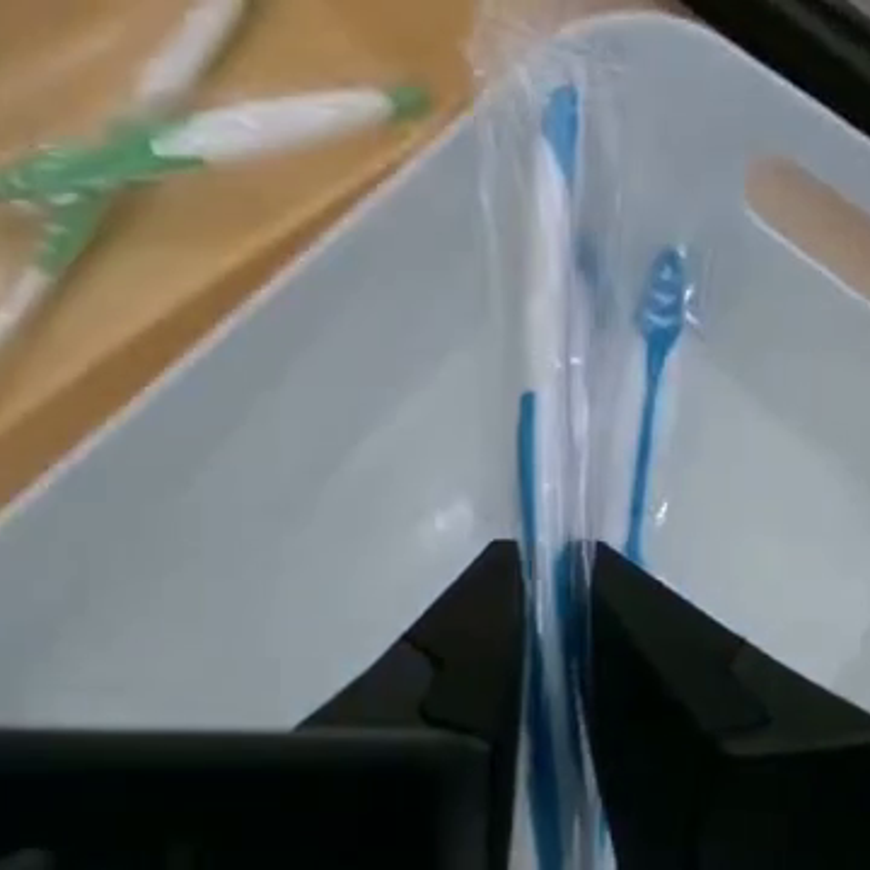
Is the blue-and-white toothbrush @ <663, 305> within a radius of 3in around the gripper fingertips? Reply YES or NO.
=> NO.
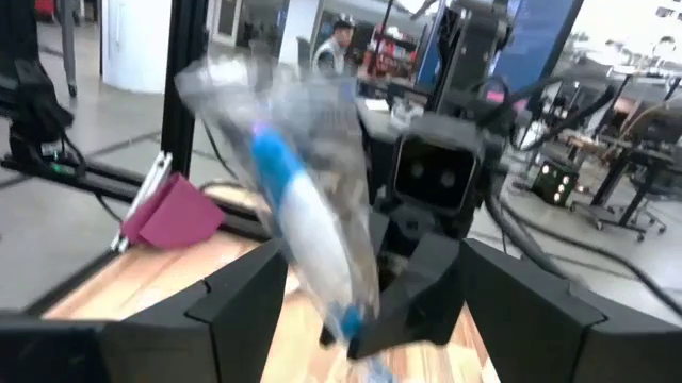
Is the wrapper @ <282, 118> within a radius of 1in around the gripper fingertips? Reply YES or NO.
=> NO.
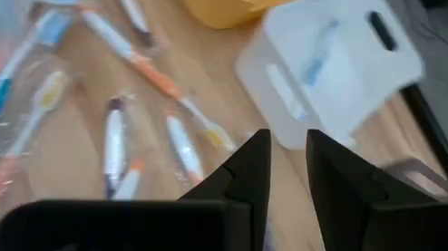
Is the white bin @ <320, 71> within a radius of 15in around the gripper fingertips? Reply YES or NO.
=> YES.
